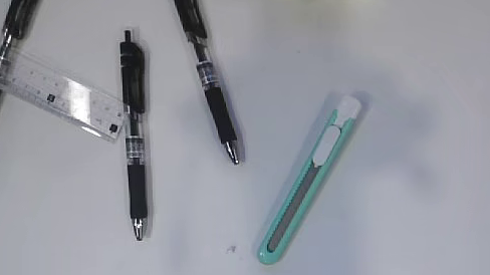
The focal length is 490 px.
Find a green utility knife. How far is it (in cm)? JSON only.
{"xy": [338, 128], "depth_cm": 32.6}
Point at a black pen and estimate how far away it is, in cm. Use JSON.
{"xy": [19, 28], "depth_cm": 36.1}
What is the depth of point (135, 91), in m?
0.35
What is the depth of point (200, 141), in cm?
35.2
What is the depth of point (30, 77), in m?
0.36
